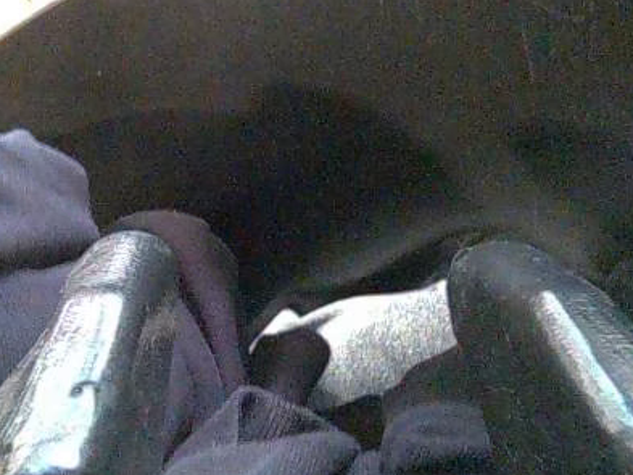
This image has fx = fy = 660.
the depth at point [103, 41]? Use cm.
20.2 cm
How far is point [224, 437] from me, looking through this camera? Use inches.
5.6 in
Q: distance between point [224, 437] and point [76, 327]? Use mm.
81 mm
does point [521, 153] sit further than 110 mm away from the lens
yep
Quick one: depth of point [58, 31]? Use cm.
19.8 cm
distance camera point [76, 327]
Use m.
0.069 m
